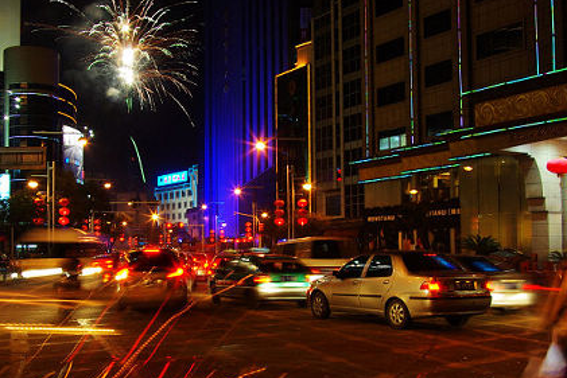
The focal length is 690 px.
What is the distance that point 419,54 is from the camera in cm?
4643

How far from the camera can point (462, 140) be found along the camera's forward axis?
124ft

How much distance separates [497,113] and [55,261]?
81.3 ft

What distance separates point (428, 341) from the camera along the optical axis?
41.5 ft

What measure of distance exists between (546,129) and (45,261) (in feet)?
90.0

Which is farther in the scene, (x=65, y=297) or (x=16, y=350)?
(x=65, y=297)

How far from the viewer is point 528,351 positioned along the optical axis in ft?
38.0

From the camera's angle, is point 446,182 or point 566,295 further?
point 446,182

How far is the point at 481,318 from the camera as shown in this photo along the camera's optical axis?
677 inches

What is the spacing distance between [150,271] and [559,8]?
89.1ft

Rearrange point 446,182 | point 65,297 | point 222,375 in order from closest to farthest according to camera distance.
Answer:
point 222,375, point 65,297, point 446,182

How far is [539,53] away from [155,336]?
30153mm

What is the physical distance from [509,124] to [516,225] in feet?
18.7

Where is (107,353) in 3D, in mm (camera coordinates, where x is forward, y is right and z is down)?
(11485, -3018, 2812)

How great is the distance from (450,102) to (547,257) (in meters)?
12.9

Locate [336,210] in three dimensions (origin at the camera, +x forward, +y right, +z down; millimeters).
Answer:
(74917, 5537, 2378)

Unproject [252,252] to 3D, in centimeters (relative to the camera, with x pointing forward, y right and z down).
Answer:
(2654, -122, 245)

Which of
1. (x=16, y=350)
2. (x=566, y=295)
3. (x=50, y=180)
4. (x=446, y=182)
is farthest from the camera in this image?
(x=50, y=180)

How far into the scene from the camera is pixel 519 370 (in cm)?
975

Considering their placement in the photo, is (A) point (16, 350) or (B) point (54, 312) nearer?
(A) point (16, 350)

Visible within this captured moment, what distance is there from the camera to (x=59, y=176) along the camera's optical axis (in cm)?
7453

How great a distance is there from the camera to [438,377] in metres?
9.16

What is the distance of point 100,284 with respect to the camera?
30.2 m
